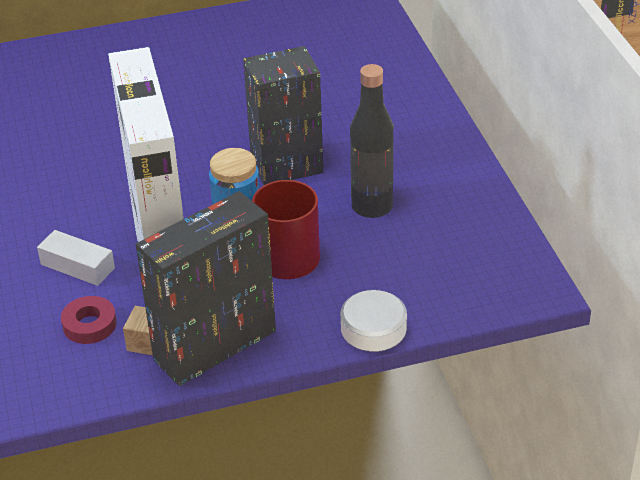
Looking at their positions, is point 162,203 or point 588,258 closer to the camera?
point 162,203

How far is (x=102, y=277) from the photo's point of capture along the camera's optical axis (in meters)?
1.865

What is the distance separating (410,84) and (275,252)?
0.495 meters

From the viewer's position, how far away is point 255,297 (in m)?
1.724

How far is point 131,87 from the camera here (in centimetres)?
168.0

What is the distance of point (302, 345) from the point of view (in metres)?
1.767

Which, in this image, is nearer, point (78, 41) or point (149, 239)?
point (149, 239)

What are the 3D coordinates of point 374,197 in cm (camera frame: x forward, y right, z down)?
(192.9, 7.6, -6.0)

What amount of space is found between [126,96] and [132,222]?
33.2cm

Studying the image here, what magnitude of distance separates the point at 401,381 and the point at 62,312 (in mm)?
1314

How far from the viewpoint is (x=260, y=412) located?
9.623 ft

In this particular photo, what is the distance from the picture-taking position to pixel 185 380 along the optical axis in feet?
5.644

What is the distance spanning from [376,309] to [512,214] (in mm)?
302

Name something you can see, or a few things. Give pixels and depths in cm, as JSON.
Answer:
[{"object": "box", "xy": [208, 286], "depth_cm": 165.5}, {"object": "can", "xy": [373, 320], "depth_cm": 174.8}]

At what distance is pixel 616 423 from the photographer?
6.789 ft

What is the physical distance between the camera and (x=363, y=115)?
185.3 cm

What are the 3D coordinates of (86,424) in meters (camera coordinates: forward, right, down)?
(1.680, -0.285, 0.225)

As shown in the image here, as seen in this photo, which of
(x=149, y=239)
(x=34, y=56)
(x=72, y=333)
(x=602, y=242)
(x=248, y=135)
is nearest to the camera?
(x=149, y=239)
